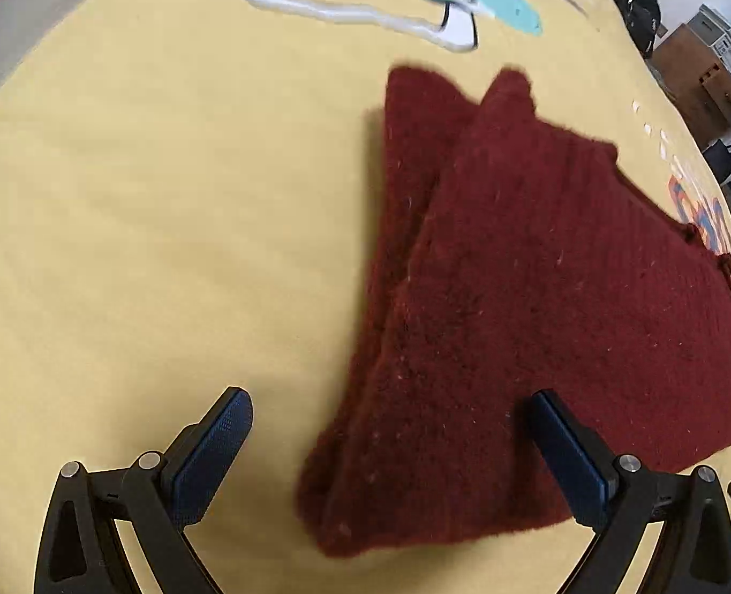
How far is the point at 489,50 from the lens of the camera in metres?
0.21

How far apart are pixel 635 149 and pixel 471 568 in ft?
1.31

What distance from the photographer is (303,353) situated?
0.12 meters

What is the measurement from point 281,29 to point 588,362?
276mm

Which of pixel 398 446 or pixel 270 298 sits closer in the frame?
pixel 398 446

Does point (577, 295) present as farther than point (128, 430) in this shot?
Yes

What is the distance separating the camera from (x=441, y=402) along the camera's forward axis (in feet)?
0.35

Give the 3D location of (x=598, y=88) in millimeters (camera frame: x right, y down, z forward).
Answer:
(282, -259, 268)

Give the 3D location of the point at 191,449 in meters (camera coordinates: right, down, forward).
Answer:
(-0.048, 0.041, 0.074)

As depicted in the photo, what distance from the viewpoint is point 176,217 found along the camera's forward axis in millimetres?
122

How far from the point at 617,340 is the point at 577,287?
0.134 feet

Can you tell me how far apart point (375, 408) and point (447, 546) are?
0.07 m

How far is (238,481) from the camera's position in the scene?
10.0cm

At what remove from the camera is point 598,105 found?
0.804ft

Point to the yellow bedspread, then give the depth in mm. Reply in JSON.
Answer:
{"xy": [144, 202], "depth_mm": 120}

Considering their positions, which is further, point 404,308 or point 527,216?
point 527,216

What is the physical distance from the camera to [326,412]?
0.380 feet

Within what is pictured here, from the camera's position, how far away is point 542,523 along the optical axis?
10.2 centimetres

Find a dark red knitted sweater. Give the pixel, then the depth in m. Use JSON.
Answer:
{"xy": [535, 303], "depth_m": 0.125}
